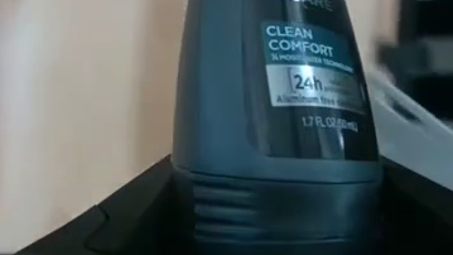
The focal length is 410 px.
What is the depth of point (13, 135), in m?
0.29
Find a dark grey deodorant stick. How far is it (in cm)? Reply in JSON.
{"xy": [276, 155], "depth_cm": 7.3}
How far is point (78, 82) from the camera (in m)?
0.30
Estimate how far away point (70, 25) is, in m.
0.30
